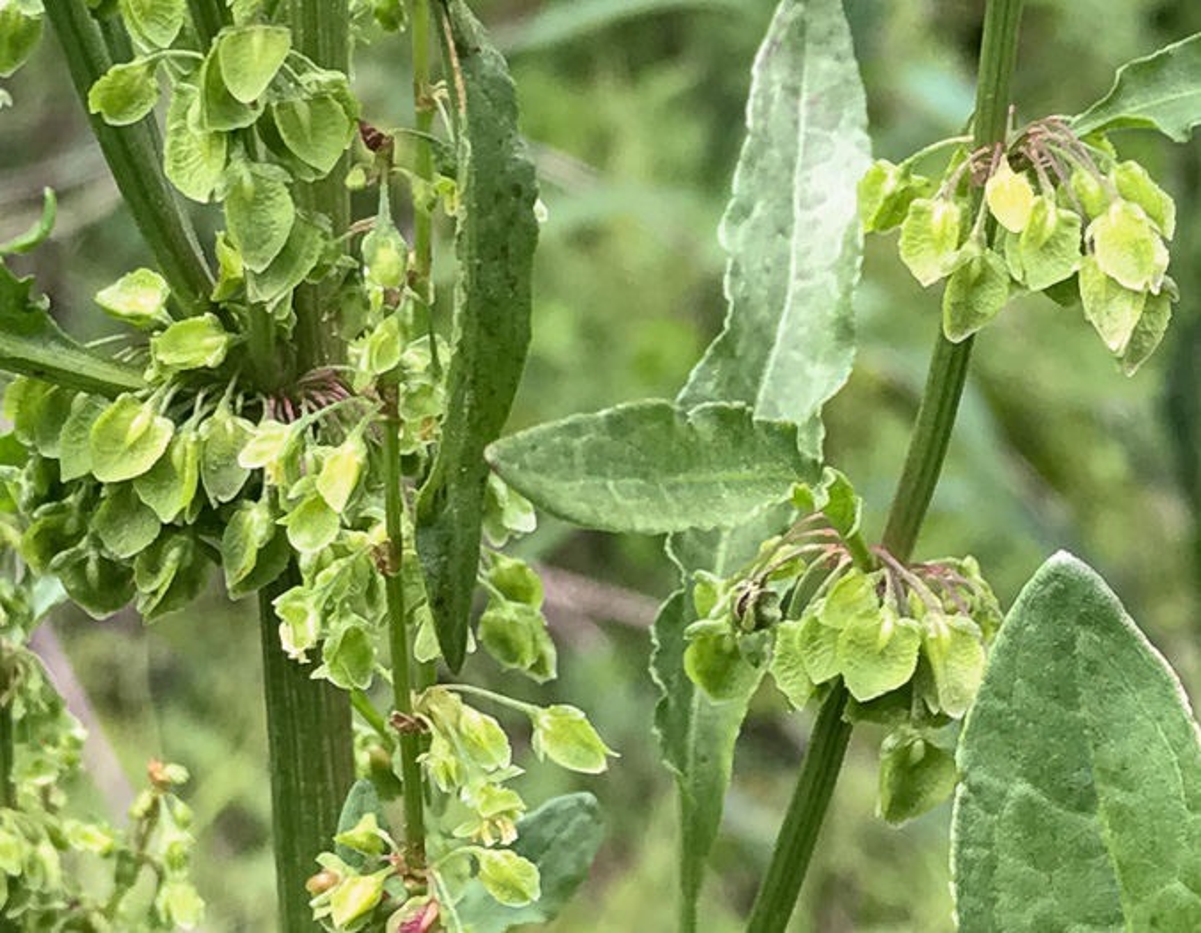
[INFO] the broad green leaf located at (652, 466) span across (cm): 0.9
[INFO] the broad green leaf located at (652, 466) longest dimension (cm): 2.0
